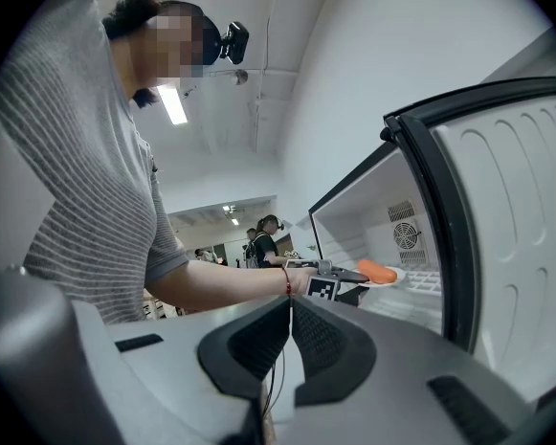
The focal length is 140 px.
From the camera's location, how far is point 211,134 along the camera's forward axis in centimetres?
210.9

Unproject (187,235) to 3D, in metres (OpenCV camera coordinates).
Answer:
(-2.926, 0.415, 4.278)

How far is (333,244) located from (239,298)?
0.359 meters

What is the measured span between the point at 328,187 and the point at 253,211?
3449 millimetres

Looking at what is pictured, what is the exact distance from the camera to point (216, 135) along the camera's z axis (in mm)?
2238

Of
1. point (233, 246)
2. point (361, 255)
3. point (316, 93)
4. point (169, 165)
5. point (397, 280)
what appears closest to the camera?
point (397, 280)

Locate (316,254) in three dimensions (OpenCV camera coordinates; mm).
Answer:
(559, 464, 2043)

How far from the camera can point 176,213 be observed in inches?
91.10

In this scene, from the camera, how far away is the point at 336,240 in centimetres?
48.4

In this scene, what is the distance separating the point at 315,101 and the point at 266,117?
3.374ft

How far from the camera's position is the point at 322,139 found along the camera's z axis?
1.267 meters

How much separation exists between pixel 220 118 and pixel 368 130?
7.006 ft

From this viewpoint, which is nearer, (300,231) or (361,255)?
(361,255)

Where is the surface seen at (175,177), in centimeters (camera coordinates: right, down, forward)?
(-187.8, -82.3, 232.4)

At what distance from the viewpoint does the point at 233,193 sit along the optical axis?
2506 mm

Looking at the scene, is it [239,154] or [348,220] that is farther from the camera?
[239,154]

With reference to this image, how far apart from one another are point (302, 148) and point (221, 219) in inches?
144.01

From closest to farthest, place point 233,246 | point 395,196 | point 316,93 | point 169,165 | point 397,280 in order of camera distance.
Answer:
point 397,280
point 395,196
point 316,93
point 169,165
point 233,246

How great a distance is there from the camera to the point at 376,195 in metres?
0.340

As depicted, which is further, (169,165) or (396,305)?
(169,165)

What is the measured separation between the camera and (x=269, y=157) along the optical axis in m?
2.777

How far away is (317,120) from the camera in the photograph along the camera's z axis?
1.251m

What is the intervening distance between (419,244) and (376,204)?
19.0 centimetres
